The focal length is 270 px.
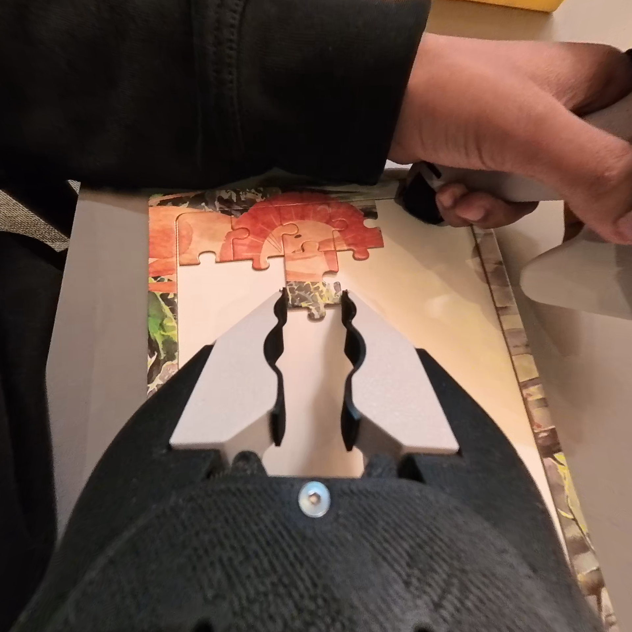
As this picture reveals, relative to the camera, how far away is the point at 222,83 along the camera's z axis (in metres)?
0.118

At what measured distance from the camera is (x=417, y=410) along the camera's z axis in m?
0.071

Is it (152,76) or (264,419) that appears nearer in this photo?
(264,419)

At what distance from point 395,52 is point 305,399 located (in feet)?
0.519

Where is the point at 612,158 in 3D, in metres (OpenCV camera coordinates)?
(0.095, -0.051, 0.085)

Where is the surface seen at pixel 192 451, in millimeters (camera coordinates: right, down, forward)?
(-29, 32, 62)

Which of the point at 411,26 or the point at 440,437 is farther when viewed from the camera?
the point at 411,26

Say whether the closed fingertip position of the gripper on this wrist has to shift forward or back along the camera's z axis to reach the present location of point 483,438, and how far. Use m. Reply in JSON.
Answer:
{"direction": "back", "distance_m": 0.088}

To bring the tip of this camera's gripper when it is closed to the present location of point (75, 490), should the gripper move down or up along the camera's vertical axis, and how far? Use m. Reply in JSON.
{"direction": "down", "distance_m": 0.099}

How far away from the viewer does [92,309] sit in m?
0.148

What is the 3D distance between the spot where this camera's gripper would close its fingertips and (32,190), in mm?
317

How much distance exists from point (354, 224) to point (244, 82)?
0.294 ft

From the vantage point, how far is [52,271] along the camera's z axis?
160 millimetres

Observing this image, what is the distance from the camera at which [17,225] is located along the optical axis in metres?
0.877

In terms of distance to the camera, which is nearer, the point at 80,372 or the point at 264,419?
the point at 264,419

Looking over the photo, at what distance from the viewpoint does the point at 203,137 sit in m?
0.139

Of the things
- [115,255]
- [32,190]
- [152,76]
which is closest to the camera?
[152,76]

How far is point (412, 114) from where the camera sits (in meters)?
0.114

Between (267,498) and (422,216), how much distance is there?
172 mm

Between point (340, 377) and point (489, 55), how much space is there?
150 mm

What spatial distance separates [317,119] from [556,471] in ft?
0.713

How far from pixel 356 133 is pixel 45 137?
166mm

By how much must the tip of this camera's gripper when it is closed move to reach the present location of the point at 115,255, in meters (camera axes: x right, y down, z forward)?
(-0.119, -0.021, 0.004)

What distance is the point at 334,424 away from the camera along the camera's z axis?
0.141m

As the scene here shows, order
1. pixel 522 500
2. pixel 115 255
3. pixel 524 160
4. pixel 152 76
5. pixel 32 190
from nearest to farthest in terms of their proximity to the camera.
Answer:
pixel 522 500
pixel 524 160
pixel 152 76
pixel 115 255
pixel 32 190

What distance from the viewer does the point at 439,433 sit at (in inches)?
2.59

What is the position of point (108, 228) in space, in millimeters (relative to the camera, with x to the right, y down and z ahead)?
(-126, -53, 161)
